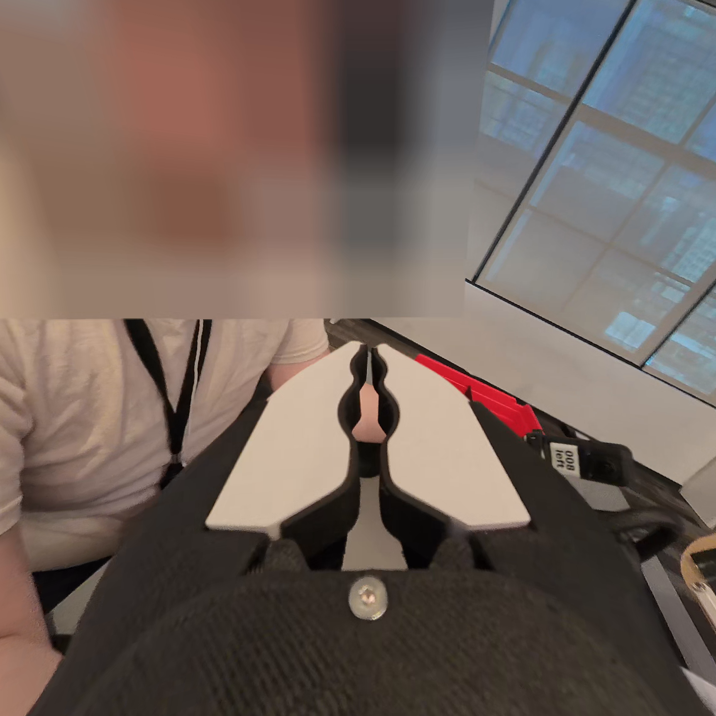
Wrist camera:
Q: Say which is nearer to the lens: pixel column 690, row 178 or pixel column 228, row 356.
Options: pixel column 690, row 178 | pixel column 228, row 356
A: pixel column 228, row 356
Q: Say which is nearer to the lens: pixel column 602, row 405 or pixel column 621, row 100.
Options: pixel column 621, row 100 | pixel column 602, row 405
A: pixel column 621, row 100
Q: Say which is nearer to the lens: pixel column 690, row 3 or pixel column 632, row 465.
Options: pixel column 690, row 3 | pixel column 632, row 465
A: pixel column 632, row 465
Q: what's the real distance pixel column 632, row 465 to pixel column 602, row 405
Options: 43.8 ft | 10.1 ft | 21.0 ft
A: 10.1 ft
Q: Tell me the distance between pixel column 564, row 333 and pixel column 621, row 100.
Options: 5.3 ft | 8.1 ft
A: 5.3 ft
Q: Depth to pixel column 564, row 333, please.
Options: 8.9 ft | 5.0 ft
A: 8.9 ft
